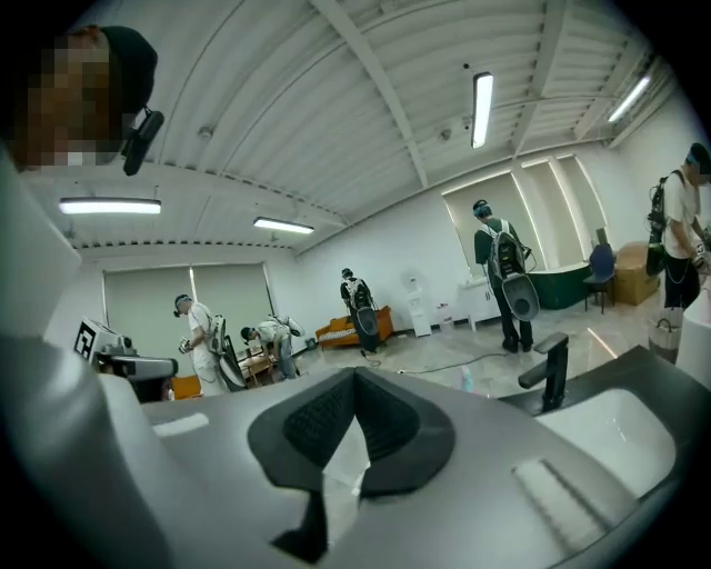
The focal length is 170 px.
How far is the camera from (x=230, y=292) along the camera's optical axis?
317.6 centimetres

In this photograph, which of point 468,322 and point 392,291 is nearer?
point 468,322

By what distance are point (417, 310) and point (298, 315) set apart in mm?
3031

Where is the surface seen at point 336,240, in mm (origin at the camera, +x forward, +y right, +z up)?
(4000, -487, 1041)

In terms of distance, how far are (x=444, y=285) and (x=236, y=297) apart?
171.20 inches

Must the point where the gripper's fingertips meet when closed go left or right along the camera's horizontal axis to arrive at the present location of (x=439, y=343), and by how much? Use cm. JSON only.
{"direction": "right", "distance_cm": 130.9}

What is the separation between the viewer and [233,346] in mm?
2976

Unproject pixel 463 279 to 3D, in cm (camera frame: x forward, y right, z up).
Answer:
(273.8, 195.7, 6.7)

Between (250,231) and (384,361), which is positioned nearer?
(384,361)

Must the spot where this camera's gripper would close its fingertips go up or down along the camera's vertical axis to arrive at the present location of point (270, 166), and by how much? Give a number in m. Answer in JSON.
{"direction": "up", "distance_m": 1.430}

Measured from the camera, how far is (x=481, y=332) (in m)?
2.153

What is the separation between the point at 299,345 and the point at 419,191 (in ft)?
14.654

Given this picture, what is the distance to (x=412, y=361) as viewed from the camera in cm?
213.3

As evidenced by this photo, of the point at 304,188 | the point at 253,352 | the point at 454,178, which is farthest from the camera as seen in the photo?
the point at 253,352

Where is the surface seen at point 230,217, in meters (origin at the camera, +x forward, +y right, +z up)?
(2.233, -2.024, 1.066)

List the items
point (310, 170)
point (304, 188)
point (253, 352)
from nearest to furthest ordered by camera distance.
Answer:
point (310, 170)
point (304, 188)
point (253, 352)

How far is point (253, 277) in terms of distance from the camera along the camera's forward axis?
370.4 centimetres

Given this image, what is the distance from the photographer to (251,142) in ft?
3.947

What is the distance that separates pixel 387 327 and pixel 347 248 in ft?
6.535

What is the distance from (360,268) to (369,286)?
45.0 centimetres

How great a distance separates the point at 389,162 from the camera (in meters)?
2.150

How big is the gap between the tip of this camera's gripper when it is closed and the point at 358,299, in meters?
2.572

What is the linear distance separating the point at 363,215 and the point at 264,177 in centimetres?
210.9

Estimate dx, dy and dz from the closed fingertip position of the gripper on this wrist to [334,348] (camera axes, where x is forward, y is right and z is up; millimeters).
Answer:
(3697, -492, -1494)

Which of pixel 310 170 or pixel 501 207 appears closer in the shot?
pixel 310 170

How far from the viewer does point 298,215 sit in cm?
256.4

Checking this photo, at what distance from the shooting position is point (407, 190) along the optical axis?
2.889 meters
